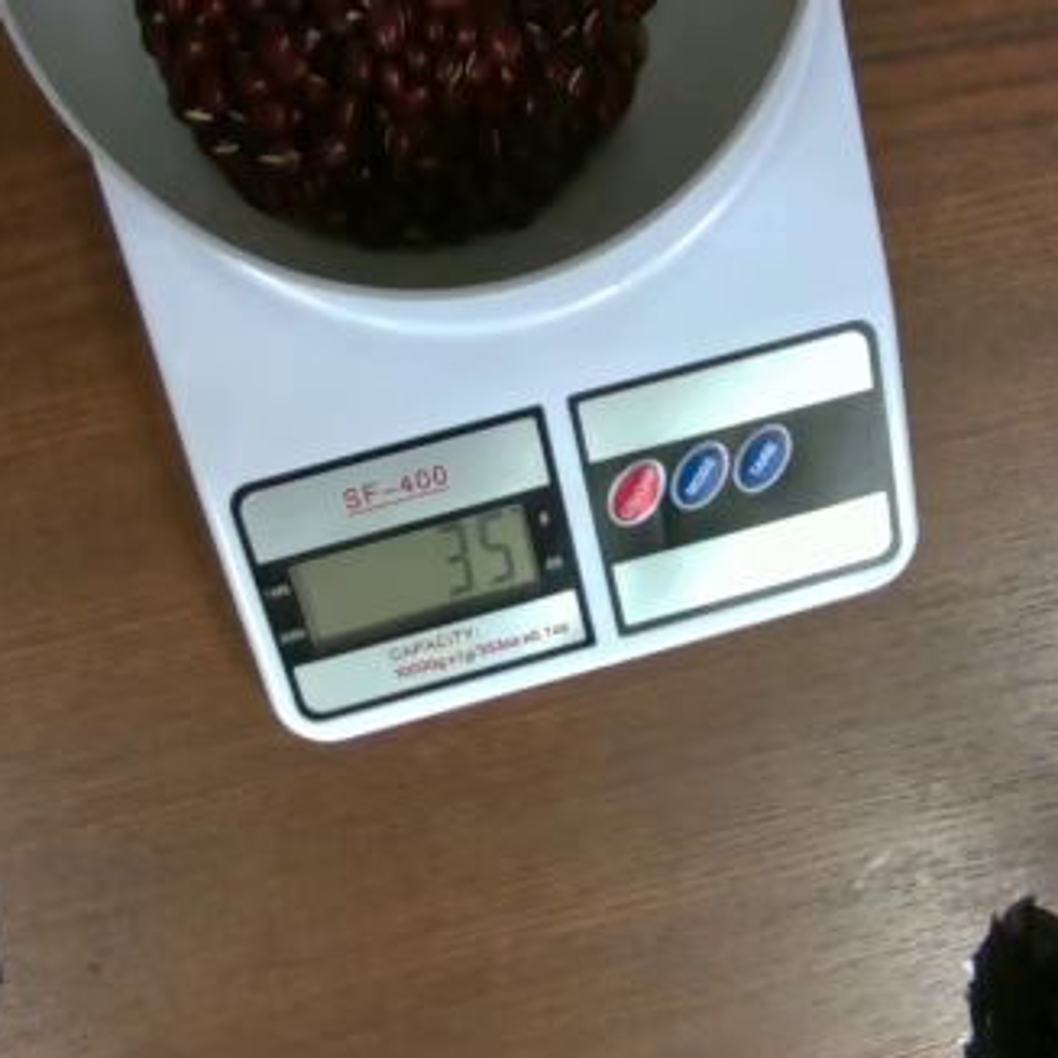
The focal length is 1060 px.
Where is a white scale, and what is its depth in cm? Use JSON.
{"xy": [535, 516], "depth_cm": 22.8}
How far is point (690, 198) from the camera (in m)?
0.15
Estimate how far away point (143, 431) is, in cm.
23.6
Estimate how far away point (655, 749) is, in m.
0.26
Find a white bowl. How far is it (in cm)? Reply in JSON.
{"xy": [726, 147], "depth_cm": 15.2}
